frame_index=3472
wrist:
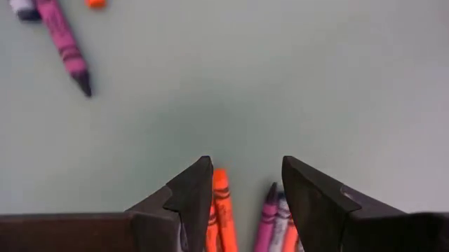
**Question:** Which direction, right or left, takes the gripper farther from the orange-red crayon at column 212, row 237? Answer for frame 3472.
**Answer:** right

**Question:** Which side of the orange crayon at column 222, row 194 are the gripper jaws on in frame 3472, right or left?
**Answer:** right

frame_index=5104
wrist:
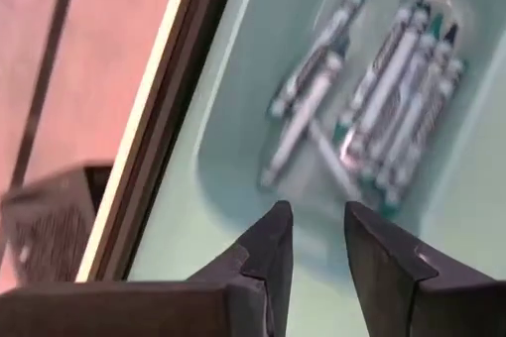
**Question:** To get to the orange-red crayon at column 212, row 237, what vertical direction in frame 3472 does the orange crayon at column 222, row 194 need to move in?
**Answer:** down

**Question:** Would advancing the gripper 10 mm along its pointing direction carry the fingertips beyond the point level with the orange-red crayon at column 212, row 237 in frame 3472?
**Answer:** no

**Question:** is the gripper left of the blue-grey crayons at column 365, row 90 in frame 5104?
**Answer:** yes

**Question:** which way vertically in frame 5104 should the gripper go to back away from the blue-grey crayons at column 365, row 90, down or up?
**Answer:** down

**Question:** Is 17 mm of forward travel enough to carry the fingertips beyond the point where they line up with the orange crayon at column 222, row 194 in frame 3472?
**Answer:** no

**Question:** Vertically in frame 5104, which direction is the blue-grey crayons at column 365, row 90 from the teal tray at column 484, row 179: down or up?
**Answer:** up

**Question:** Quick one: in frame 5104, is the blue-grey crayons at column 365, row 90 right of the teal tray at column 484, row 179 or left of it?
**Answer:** left

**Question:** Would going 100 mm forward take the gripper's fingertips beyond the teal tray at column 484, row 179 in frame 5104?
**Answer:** yes

